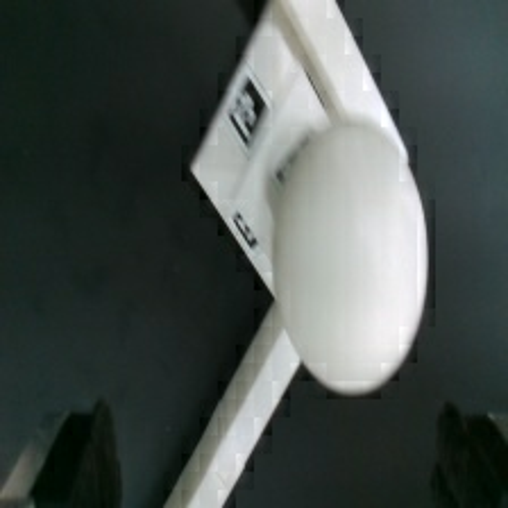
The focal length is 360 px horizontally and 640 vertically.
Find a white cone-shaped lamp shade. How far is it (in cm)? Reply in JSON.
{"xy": [350, 241], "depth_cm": 13.4}
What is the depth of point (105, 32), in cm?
22.8
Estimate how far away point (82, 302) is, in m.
0.256
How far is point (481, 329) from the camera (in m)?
0.326
